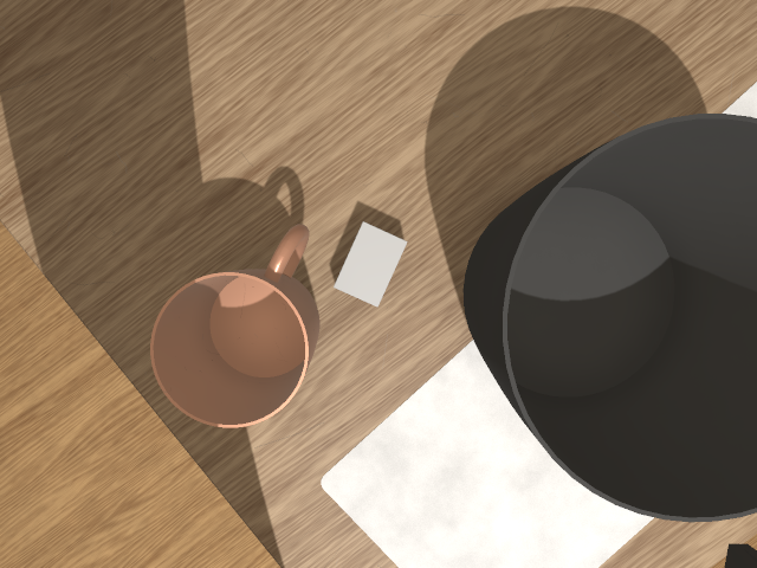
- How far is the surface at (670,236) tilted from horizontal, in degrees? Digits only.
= 84
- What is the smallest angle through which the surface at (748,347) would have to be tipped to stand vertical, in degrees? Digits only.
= 4
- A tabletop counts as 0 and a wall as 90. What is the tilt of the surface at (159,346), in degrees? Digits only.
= 89
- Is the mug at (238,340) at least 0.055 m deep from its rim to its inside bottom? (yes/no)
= Yes
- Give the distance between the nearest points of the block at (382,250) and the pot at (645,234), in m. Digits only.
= 0.049
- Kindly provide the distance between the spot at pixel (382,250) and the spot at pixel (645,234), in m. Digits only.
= 0.208
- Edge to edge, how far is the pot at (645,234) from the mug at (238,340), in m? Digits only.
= 0.101
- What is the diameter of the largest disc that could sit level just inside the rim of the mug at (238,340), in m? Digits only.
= 0.087
